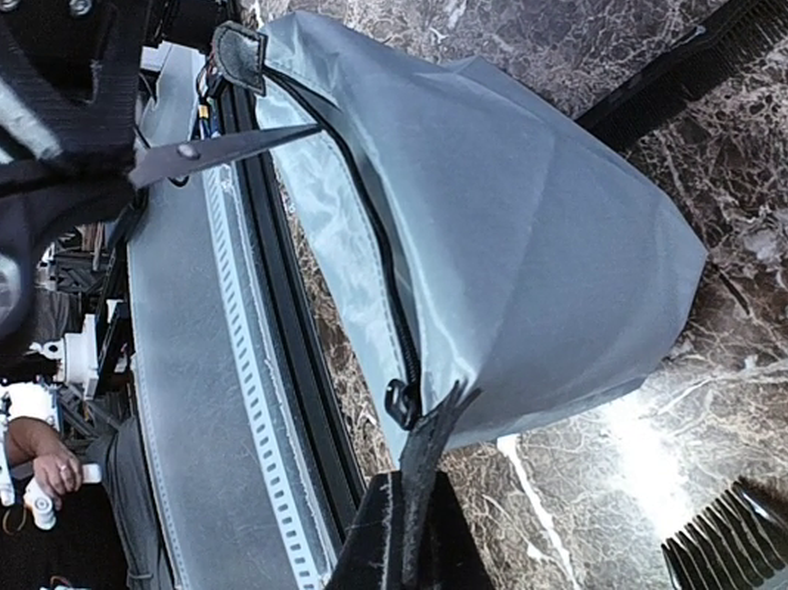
Sideways distance, fingertips to the long black comb at (692, 70)?
a: 10.5 cm left
b: 10.5 cm right
b
how much the gripper must go left-right, up-down and front-back for touching the zip slider? Report lengths in cm.
0.0 cm right / 1.6 cm up / 1.0 cm forward
Tell me how much farther the gripper must advance to line up with the long black comb at (692, 70).
a: 11.0 cm
b: 5.3 cm
a
